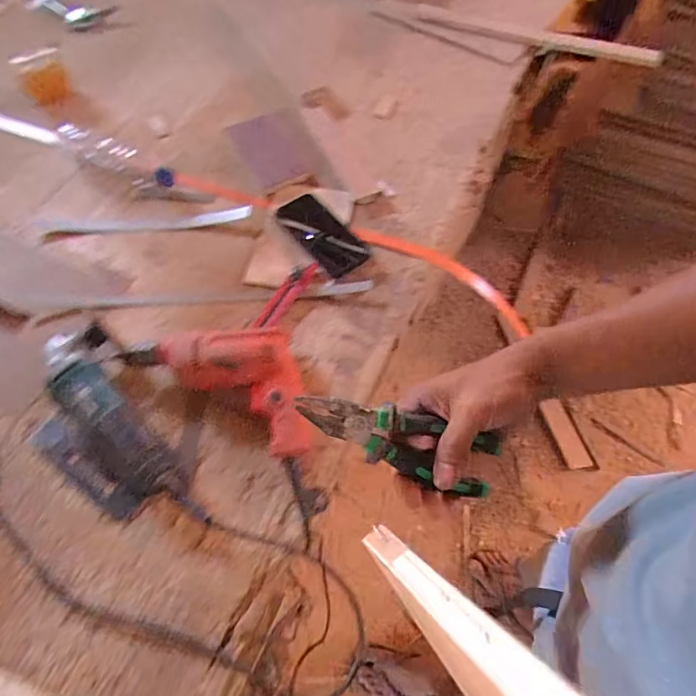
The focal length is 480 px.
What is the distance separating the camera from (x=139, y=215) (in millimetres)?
791

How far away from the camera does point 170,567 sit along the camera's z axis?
52.2 centimetres

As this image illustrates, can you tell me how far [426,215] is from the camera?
0.770m

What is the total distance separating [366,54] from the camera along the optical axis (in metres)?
1.136

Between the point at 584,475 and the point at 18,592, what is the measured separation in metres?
1.317

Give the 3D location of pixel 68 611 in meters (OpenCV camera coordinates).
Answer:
(-0.296, 0.279, 0.503)

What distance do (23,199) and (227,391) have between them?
22.36 inches

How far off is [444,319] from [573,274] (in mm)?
545

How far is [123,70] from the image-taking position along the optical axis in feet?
3.804

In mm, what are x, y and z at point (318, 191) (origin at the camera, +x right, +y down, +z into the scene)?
(-49, -256, 777)

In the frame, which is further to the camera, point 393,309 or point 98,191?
point 98,191

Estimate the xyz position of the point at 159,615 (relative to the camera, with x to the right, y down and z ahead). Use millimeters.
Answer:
(-198, 282, 501)

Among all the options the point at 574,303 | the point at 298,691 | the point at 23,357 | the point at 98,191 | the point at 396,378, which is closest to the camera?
the point at 23,357

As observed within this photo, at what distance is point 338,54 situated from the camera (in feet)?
3.788

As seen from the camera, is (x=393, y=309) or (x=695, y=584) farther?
(x=393, y=309)

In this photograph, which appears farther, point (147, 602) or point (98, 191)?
point (98, 191)

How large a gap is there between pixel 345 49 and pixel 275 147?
513 millimetres

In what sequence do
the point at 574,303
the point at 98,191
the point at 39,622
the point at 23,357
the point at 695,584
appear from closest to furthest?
1. the point at 695,584
2. the point at 39,622
3. the point at 23,357
4. the point at 98,191
5. the point at 574,303

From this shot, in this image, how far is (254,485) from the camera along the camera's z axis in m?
0.570

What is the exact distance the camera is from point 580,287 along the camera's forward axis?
5.553 feet

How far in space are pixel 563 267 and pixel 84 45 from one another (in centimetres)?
159.0

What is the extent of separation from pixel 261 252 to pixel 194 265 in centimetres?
10.6

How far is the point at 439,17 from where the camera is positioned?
1.039 m
